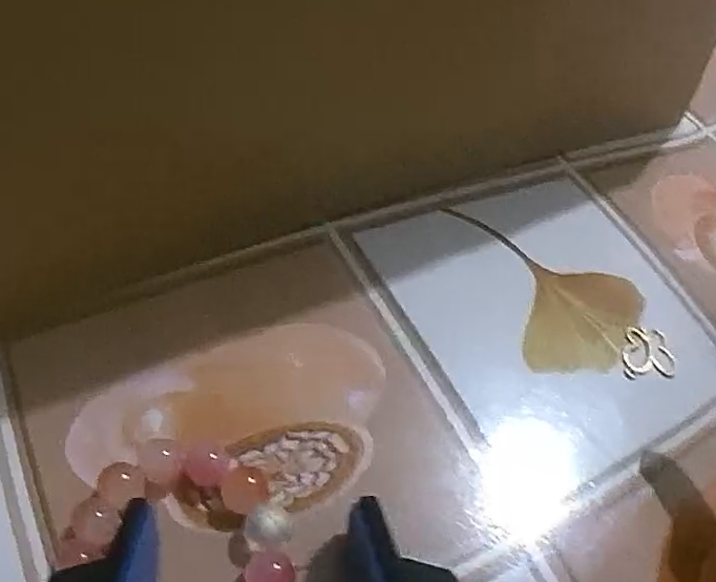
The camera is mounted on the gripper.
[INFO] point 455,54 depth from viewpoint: 6.2 inches
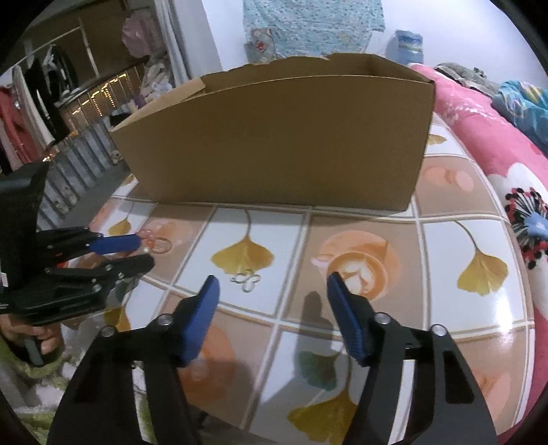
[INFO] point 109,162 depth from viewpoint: 73.2 inches
